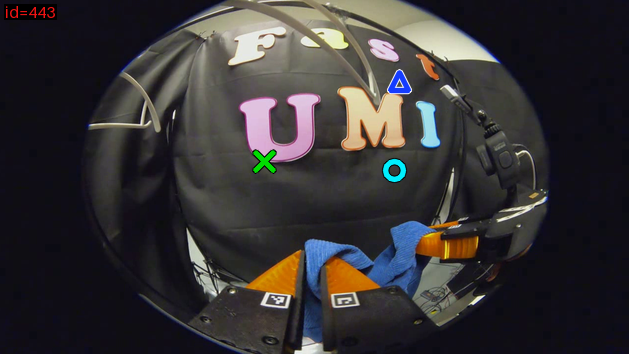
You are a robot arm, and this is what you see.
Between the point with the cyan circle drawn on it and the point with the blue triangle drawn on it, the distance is 51.6 centimetres.
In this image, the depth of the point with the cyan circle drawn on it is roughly 63.2 centimetres.
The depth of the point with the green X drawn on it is 57.5 centimetres.
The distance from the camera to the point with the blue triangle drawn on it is 56.6 centimetres.
